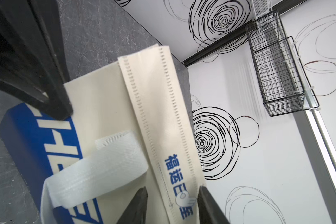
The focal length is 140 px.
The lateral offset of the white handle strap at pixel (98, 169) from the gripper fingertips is 49mm left.
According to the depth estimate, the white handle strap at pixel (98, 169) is 91mm from the camera.
